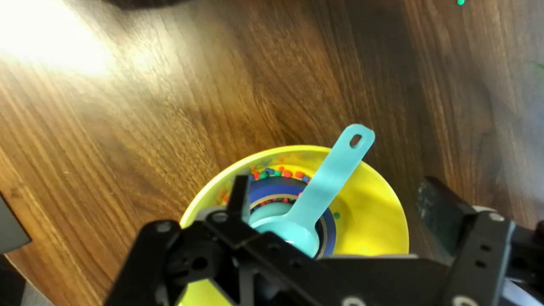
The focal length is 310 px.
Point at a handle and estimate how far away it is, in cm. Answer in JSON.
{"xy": [346, 154], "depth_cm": 20.6}
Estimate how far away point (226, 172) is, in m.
0.20
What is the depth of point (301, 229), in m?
0.23
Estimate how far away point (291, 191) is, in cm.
26.0
